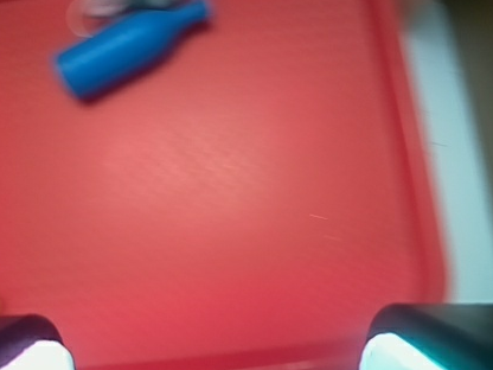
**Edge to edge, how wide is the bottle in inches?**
1.5

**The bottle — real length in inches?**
4.7

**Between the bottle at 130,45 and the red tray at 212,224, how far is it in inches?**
5.4

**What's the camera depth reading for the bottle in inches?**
10.7

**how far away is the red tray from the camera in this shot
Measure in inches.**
10.9

